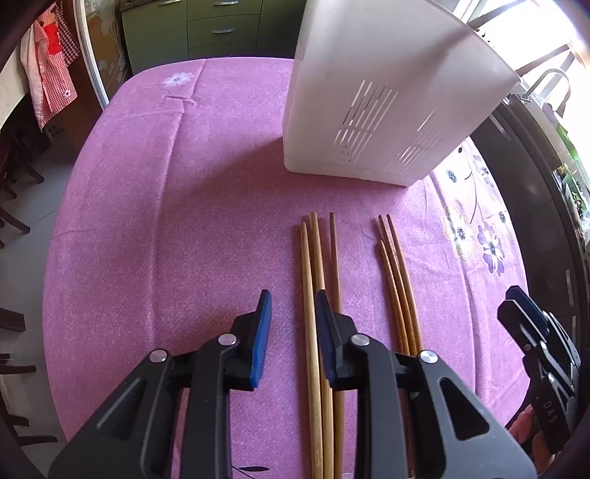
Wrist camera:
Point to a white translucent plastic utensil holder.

(369, 111)

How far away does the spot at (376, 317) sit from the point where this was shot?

It's about 150 millimetres away.

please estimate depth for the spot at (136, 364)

I'd say 107 millimetres.

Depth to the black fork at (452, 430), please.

I don't see a black fork.

